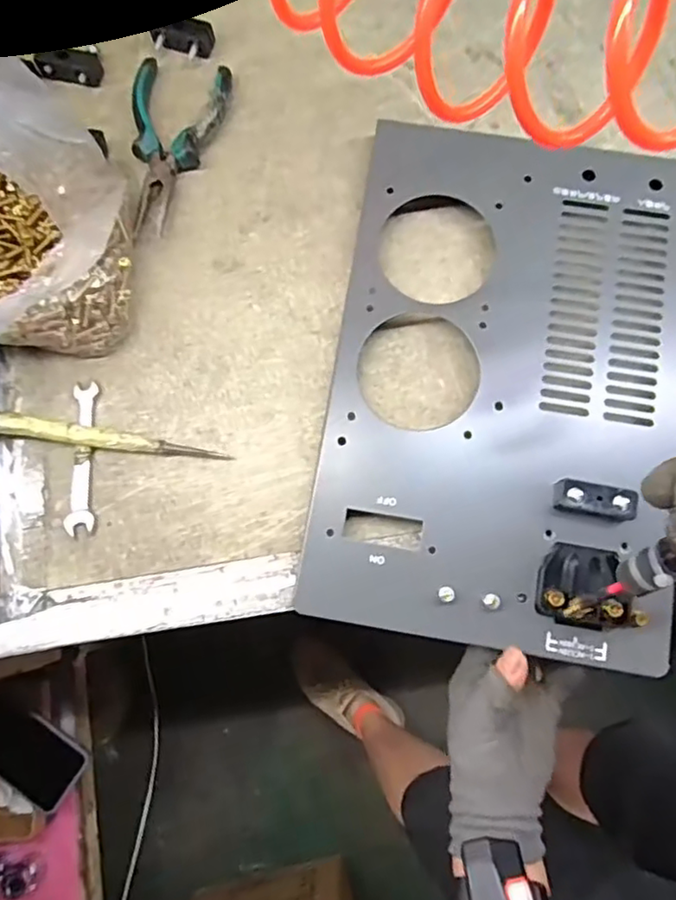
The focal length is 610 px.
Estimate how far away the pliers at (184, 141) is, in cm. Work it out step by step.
Opposite edges: (156, 59), (136, 235)
Actual size across the line of sight ~ 14.0 cm
Apparent size = sqrt((156 - 136)**2 + (235 - 59)**2) = 177 px
Distance from the camera = focal length * actual size / apparent size = 610 * 14.0 / 177 = 48.2 cm
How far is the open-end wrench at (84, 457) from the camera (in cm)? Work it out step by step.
Opposite edges: (82, 384), (77, 536)
Actual size across the line of sight ~ 11.1 cm
Apparent size = sqrt((82 - 77)**2 + (536 - 384)**2) = 152 px
Distance from the camera = focal length * actual size / apparent size = 610 * 11.1 / 152 = 44.5 cm
